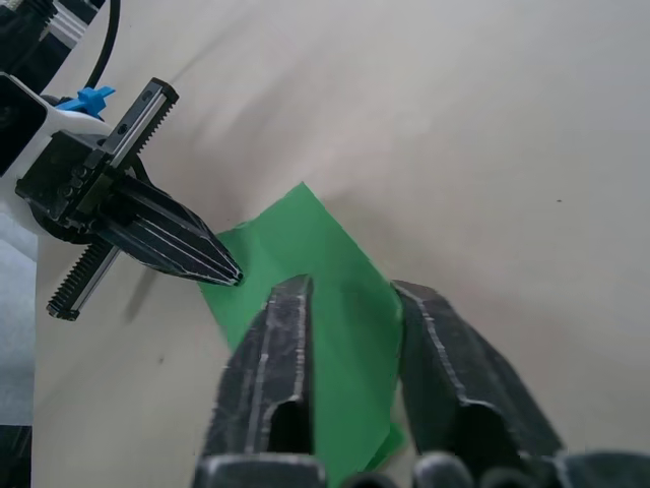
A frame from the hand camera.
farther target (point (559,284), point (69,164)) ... point (69,164)
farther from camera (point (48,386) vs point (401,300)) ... point (48,386)
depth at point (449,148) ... 5.8 inches
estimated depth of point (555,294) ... 4.3 inches
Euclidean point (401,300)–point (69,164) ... 6.2 inches
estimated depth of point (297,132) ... 8.1 inches
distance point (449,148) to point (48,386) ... 11.6 inches
